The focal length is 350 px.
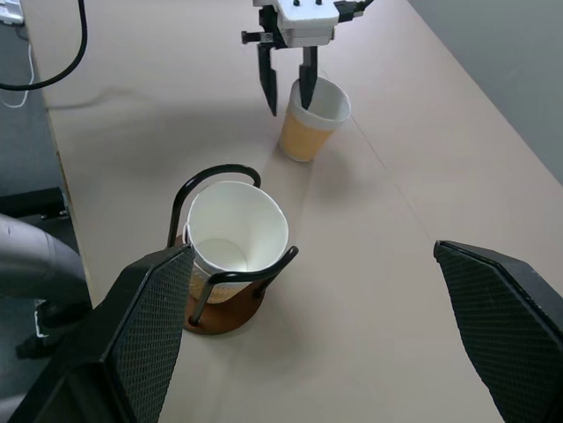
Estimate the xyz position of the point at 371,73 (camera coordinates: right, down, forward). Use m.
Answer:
(0.169, -0.247, 0.616)

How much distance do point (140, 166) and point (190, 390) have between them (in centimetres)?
22.9

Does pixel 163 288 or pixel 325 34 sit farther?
pixel 325 34

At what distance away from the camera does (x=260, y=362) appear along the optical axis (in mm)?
320

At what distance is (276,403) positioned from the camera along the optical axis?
309 mm

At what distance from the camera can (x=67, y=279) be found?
1.835 feet

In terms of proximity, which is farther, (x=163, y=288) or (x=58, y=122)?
(x=58, y=122)

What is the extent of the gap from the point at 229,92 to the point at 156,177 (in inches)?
6.56

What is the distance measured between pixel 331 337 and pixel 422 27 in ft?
2.480

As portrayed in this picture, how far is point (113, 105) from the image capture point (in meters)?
0.398

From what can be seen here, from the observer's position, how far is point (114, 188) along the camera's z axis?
353mm

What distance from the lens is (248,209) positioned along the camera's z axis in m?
0.279

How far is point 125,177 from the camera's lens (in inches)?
14.28

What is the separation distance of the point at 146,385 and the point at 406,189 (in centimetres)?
49.4

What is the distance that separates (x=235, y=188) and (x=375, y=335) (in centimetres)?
23.1

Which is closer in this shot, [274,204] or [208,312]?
[274,204]

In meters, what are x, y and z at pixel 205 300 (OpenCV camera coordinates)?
(-0.054, 0.066, 0.263)

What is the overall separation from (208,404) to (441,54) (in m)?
0.812

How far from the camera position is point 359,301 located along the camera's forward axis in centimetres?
38.7

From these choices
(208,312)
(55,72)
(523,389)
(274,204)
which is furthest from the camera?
(55,72)

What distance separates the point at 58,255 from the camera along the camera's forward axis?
1.709ft

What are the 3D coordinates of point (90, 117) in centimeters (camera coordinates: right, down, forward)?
(-20.6, -10.5, 38.1)

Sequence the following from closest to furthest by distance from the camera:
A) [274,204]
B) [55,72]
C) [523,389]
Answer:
1. [523,389]
2. [274,204]
3. [55,72]
